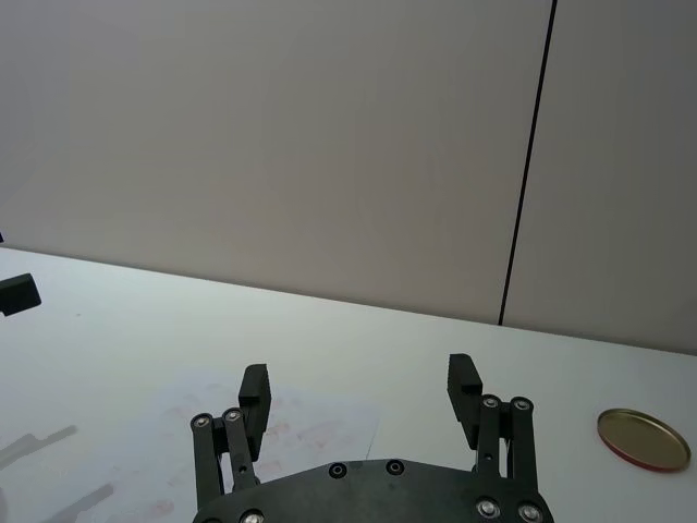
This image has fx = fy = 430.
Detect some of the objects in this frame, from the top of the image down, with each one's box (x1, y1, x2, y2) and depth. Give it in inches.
white paper sheet: [36, 373, 378, 523], 12.8 in
gold jar lid: [598, 409, 690, 472], 14.6 in

